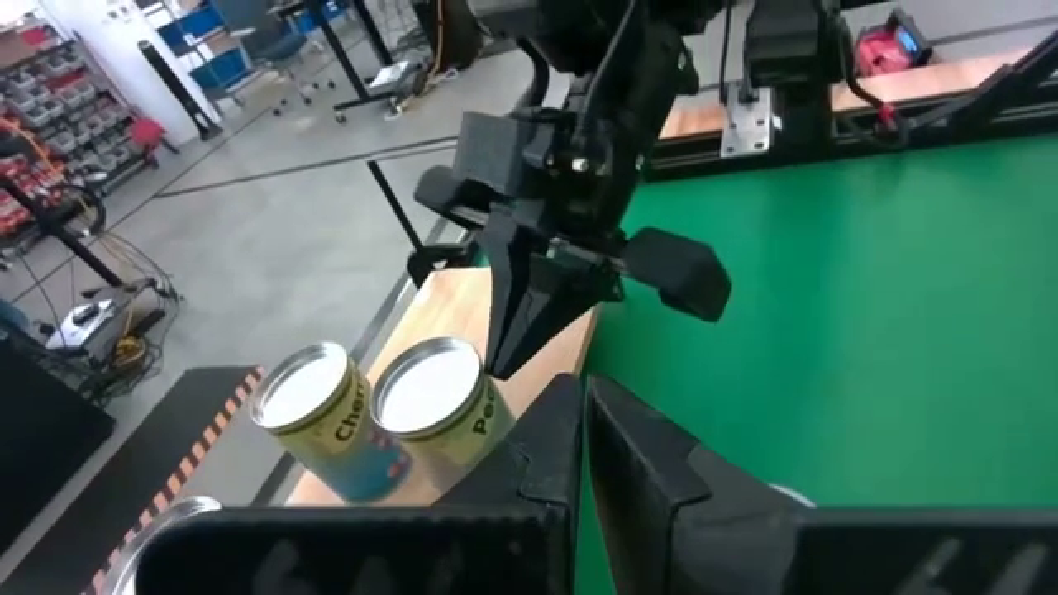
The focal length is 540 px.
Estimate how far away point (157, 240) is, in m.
3.795
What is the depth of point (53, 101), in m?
4.646
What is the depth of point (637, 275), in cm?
24.4
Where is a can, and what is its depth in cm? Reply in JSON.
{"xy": [309, 397], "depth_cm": 32.6}
